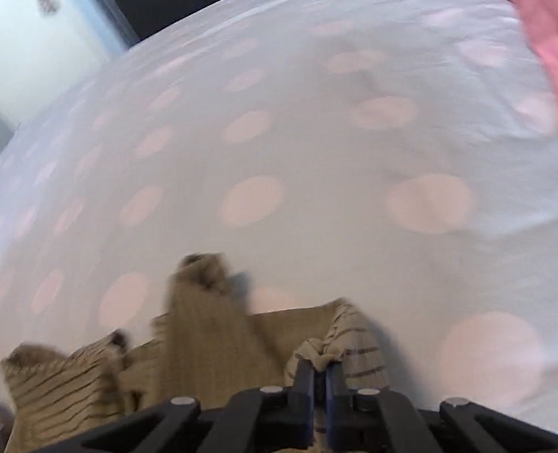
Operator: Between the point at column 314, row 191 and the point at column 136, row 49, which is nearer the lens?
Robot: The point at column 314, row 191.
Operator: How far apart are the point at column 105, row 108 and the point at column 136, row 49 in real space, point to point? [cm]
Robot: 36.6 cm.
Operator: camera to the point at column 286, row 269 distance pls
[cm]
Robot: 35.2 cm.
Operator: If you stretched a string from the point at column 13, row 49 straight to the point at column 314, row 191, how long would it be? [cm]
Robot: 219.8 cm.
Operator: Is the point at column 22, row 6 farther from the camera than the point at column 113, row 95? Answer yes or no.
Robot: Yes.
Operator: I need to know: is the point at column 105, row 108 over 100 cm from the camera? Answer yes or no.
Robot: No.
